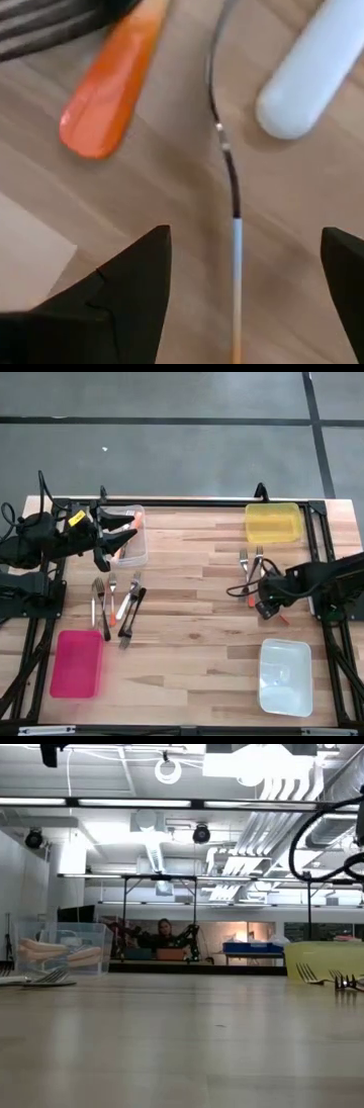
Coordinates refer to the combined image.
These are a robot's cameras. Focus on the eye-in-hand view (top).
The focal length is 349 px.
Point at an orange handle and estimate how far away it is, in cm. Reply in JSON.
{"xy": [111, 89], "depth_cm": 11.2}
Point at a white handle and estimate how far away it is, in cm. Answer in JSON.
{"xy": [323, 61], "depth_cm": 10.3}
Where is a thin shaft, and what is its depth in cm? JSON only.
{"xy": [224, 138], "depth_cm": 11.4}
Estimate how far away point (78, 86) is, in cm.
11.5
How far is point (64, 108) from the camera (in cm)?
11.7
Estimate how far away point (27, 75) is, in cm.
11.6
